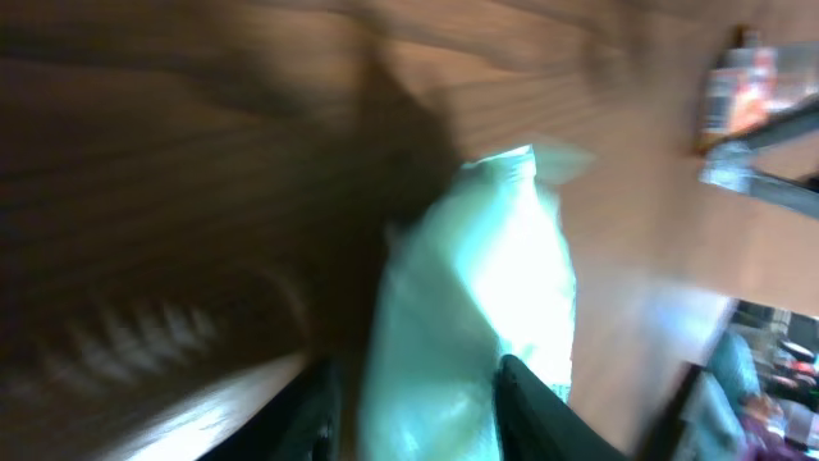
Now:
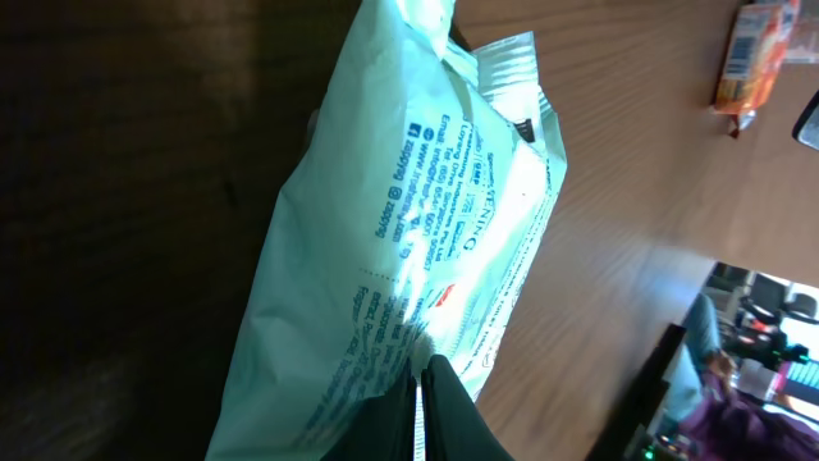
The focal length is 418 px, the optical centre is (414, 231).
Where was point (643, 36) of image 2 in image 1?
[618, 104]
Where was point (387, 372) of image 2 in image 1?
moved
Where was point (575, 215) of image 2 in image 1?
hidden
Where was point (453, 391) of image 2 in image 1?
on the gripper
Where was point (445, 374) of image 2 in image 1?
on the gripper
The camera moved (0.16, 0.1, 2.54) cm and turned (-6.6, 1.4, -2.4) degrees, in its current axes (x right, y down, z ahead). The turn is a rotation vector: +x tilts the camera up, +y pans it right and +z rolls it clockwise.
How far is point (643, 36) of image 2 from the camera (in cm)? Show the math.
Match in image 1: (618, 104)
Lens distortion: small
Without the rotation = (618, 104) rotated by (6.6, -1.4, 2.4) degrees = (620, 60)
Disparity in y = 60 - 36 = 24 px
Pixels from centre = 60 - 231 = -171 px
Depth = (focal length * move down - pixels from centre * move ahead) / disparity = (418 * 0.1 - (-171) * 2.54) / 24 = (41.8 - (-434.34)) / 24 = 476.14 / 24 = 19.8 cm
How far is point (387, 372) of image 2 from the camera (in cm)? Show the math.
Match in image 1: it moved, so can't triangulate
Depth by eye ≈ 7.3 cm
